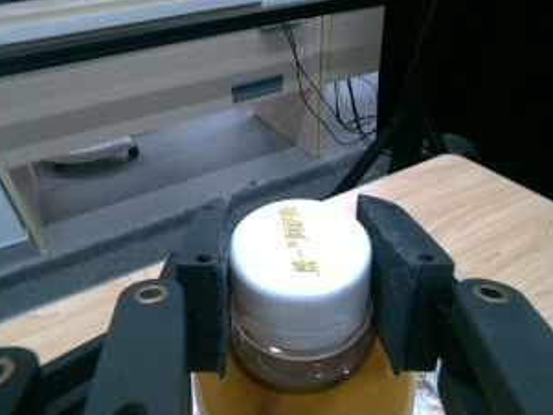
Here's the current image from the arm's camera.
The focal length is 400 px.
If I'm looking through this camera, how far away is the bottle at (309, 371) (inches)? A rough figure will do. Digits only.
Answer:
3
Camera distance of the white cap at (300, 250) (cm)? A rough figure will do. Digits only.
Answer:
9
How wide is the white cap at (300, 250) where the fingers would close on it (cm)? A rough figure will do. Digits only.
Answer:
3
